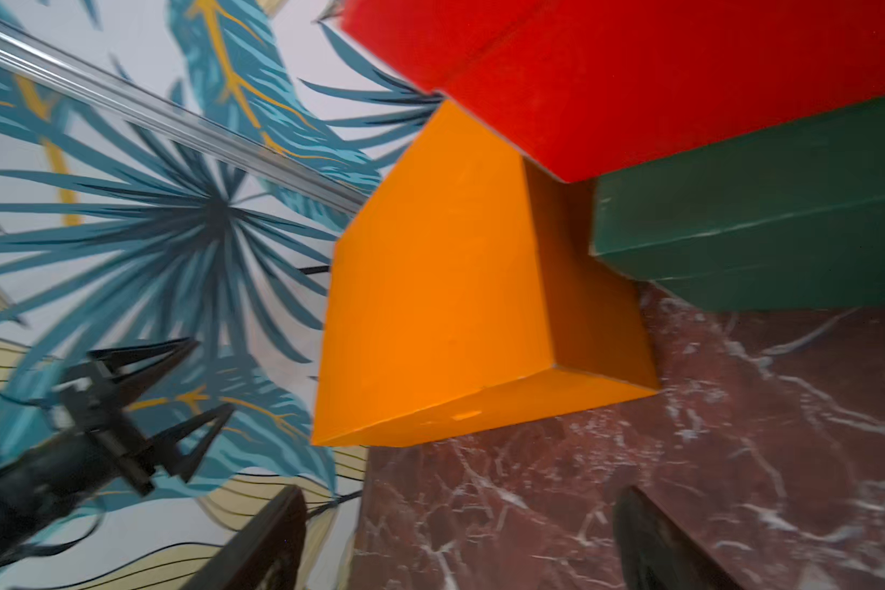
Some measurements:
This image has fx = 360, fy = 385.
**Question:** With the dark green shoebox at (x=827, y=211) as the reference, is the orange shoebox at (x=485, y=330) to its left or right in the image?
**Answer:** left

**Question:** Which way does the dark green shoebox at (x=827, y=211) have to go in the picture to reach the orange shoebox at (x=485, y=330)? Up or down?
**Answer:** down

**Question:** Would the fingertips undershoot the level of the orange shoebox at (x=485, y=330) were the gripper moved 180 mm forward along its axis?
**Answer:** no

**Question:** which direction in depth does the dark green shoebox at (x=827, y=211) travel to get to the orange shoebox at (x=485, y=330): farther from the camera or closer to it?
**Answer:** farther

